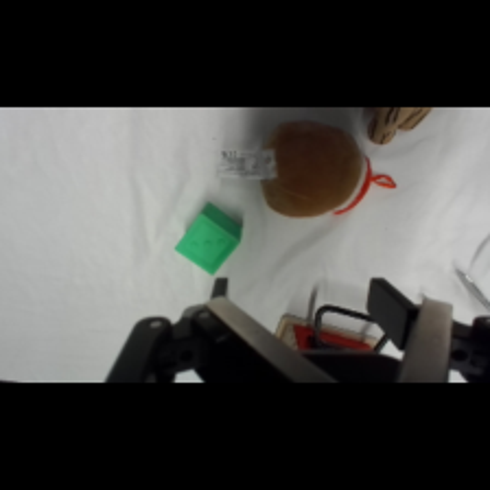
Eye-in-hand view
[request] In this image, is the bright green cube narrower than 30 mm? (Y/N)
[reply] N
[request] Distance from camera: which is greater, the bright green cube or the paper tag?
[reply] the bright green cube
